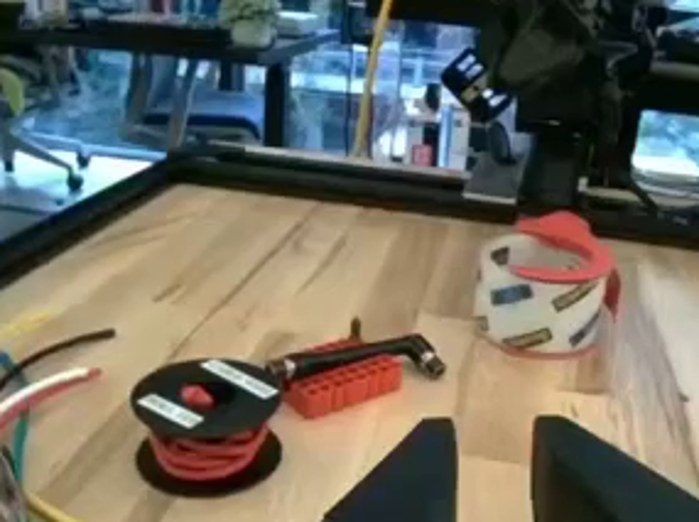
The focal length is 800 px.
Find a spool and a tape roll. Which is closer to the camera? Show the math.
Spool: pixel (202, 400), depth ≈ 36.1 cm
Tape roll: pixel (545, 292), depth ≈ 48.2 cm
Compare the depths: 36.1 < 48.2
Closer: spool
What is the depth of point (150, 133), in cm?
287.4
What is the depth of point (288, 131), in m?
2.376
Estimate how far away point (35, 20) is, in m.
2.013
